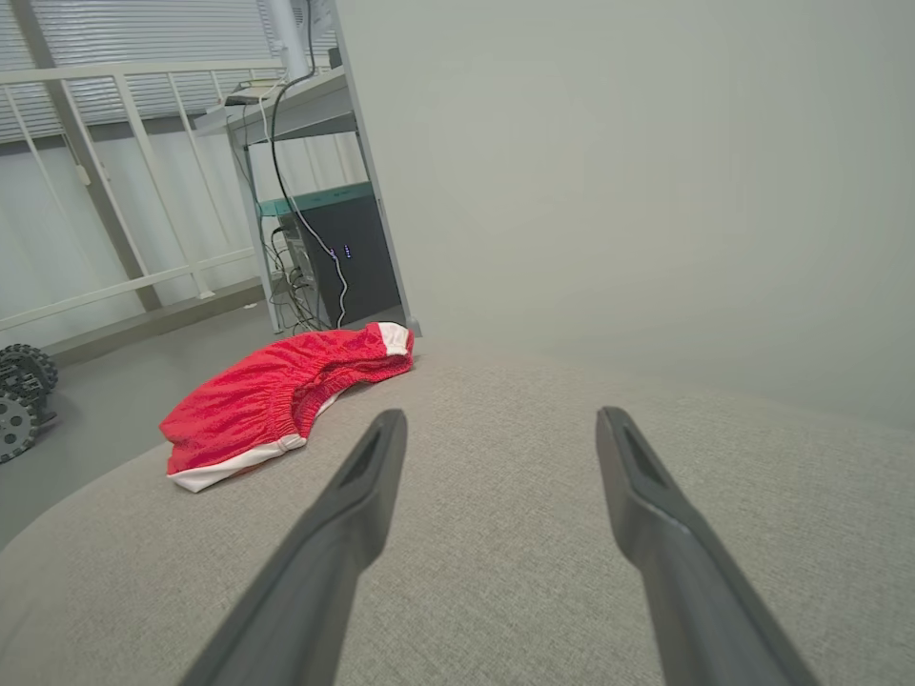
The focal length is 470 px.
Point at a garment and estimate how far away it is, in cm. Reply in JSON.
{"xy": [284, 394], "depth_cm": 40.3}
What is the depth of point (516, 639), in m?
0.206
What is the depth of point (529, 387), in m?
0.431
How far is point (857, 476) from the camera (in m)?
0.268
